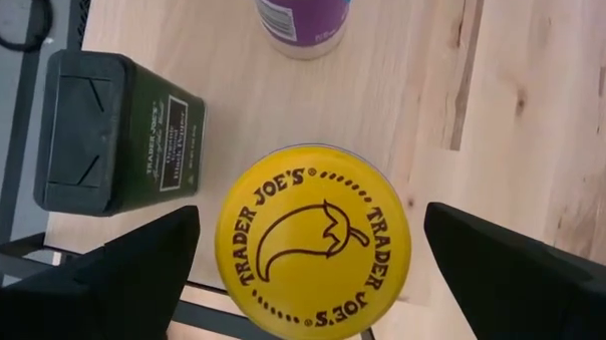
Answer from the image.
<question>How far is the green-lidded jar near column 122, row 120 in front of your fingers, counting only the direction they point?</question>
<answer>approx. 1.4 centimeters</answer>
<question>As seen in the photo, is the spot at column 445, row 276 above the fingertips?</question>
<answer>no</answer>
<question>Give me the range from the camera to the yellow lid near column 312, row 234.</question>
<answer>approx. 7.5 centimeters</answer>
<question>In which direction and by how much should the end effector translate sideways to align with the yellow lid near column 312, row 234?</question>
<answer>0.4 centimeters to the left</answer>
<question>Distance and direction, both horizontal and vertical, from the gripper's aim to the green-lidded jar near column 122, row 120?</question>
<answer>6.8 centimeters to the left, then 3.1 centimeters up</answer>
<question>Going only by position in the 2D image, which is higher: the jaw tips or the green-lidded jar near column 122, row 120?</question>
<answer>the green-lidded jar near column 122, row 120</answer>
